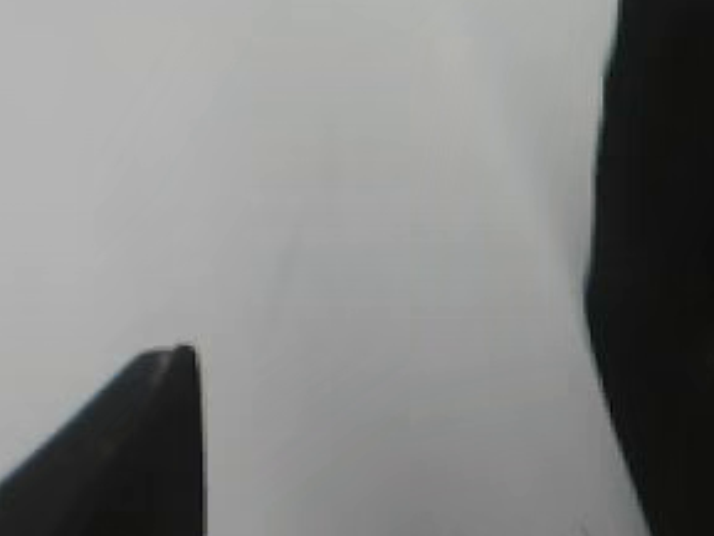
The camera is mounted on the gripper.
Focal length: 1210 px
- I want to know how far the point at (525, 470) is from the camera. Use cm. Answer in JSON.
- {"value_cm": 31.5}
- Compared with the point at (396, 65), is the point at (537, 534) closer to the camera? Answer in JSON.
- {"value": true}
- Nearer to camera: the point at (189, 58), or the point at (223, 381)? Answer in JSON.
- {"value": "point at (223, 381)"}
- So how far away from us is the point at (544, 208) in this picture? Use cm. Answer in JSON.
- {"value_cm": 34.3}
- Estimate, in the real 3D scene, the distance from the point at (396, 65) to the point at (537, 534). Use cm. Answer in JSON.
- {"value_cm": 14.9}
